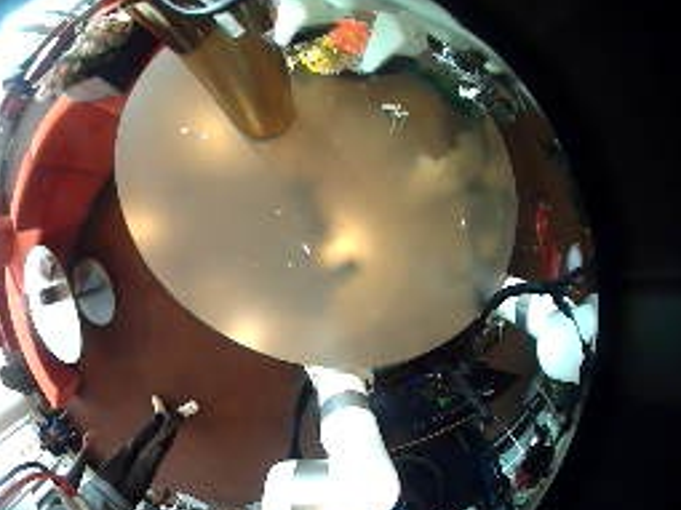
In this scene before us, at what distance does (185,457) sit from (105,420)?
1.283 metres

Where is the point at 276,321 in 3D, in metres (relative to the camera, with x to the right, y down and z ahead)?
(-0.103, 0.112, 0.317)

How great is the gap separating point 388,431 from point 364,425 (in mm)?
210

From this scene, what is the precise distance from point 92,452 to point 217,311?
4.859m

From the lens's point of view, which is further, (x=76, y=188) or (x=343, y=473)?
(x=76, y=188)

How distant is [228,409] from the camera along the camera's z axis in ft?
3.357

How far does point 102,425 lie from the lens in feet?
1.967

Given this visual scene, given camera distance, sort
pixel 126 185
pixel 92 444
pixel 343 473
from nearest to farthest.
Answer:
pixel 343 473, pixel 126 185, pixel 92 444

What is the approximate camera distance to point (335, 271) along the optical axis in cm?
33.2

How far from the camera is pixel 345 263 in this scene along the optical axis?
335 mm

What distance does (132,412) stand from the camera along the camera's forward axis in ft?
2.550

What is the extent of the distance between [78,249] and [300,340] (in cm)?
202.4

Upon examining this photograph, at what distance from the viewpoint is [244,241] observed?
0.298m

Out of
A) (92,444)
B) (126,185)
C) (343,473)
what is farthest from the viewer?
(92,444)

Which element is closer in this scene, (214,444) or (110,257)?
(110,257)

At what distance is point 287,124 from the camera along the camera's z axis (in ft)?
0.938

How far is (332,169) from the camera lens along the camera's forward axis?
324 mm

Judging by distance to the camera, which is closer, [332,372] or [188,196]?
[188,196]

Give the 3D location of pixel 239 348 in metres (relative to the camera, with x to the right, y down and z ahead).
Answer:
(-0.596, 0.583, 1.041)

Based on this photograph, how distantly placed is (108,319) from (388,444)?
5.929ft

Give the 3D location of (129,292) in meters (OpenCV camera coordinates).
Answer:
(-1.419, 0.190, 0.839)

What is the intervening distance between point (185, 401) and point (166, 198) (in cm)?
165.1

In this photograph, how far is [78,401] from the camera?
19.62 inches
